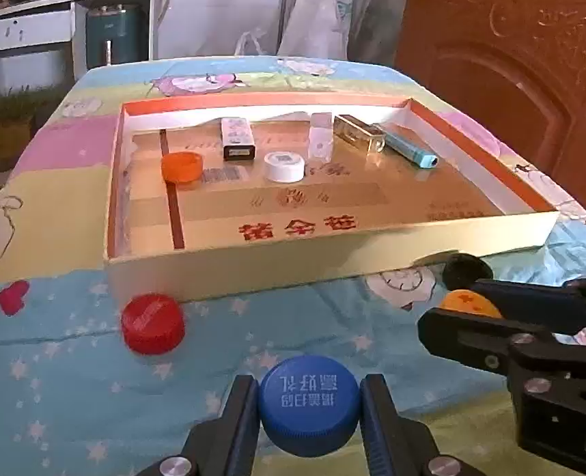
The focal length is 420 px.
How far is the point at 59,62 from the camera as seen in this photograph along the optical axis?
1620 mm

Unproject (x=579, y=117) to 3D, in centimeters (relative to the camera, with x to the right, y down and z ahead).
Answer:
(48.8, -22.2, 58.1)

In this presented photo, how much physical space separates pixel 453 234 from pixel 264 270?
0.376ft

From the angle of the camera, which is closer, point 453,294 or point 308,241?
point 453,294

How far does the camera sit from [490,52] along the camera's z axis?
768 mm

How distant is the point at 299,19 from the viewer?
1516mm

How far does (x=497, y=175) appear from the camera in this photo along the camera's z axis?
0.324m

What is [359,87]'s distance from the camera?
1.860 ft

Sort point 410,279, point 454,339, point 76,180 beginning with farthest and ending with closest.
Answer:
point 76,180
point 410,279
point 454,339

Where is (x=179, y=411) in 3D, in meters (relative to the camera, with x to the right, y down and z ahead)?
(-0.047, 0.069, 0.155)

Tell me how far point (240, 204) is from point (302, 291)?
3.18 inches

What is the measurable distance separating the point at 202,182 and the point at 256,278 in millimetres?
104

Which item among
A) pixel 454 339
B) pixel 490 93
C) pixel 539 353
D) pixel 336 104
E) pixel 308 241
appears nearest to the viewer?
pixel 539 353

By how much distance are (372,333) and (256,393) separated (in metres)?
0.101

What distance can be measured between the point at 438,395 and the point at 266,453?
0.271ft

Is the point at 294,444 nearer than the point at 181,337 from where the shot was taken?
Yes

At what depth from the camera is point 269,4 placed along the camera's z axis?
1902 mm

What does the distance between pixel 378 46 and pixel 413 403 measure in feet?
5.554

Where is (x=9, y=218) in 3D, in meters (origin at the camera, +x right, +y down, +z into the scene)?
(-0.195, -0.018, 0.241)

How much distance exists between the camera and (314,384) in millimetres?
112

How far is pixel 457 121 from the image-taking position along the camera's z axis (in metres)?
0.500

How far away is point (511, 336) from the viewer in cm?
12.0

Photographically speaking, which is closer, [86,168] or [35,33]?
[86,168]
